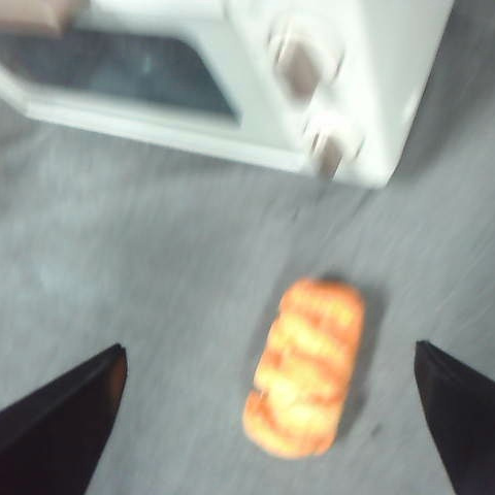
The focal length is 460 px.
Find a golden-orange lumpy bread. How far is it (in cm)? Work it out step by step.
Pixel: (293, 411)
Edge pixels: (261, 356), (350, 380)
Size in the image = √((350 − 261)² + (380 − 356)²) = 92 px
True size ≈ 5.7 cm
Depth = focal length × true size ÷ size in the image = 460 × 5.7 ÷ 92 = 28.5 cm
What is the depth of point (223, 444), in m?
0.317
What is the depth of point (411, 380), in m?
0.298
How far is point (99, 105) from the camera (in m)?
0.403
